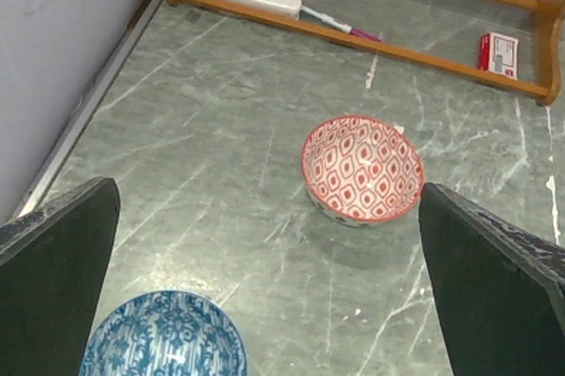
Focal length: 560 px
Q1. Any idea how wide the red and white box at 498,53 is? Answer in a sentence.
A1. It measures about 1.8 inches.

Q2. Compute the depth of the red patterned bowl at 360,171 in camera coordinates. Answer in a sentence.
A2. It's roughly 22.7 inches from the lens.

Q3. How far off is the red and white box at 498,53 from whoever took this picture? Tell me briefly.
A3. About 27.5 inches.

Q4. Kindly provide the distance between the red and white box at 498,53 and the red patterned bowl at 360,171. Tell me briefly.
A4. About 10.5 inches apart.

